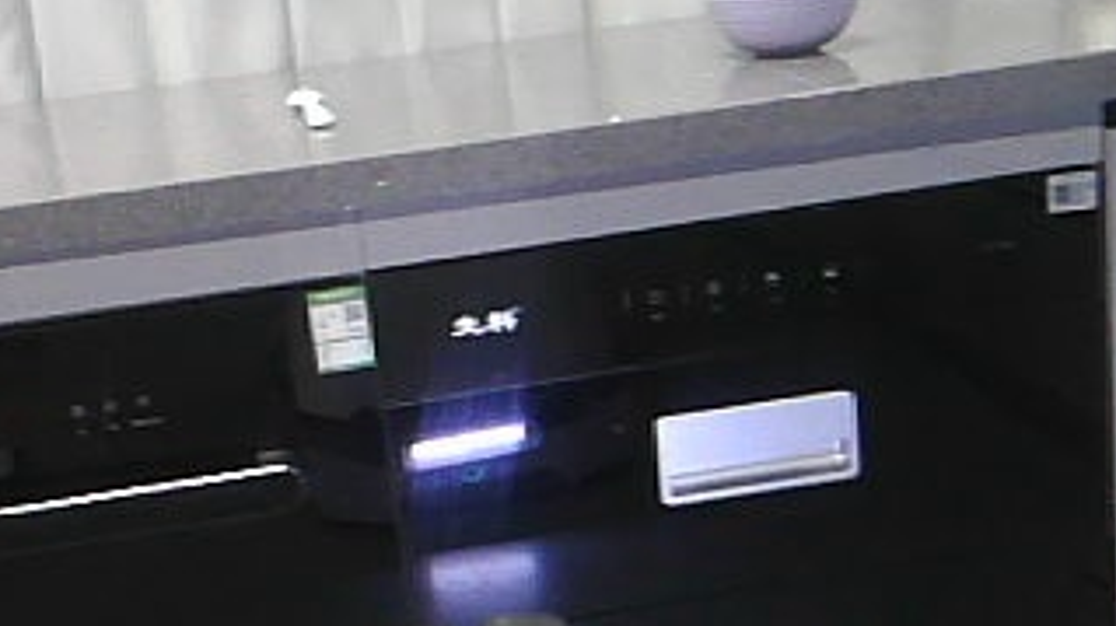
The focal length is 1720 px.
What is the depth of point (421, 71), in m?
1.721
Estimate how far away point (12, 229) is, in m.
1.258
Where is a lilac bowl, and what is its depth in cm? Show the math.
Pixel: (795, 12)
Edges: (711, 15), (851, 15)
Apparent size = 851 − 711 = 140 px
Actual size ≈ 11.8 cm
Depth = focal length × actual size / apparent size = 1720 × 11.8 / 140 = 145.0 cm
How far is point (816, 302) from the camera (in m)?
1.361
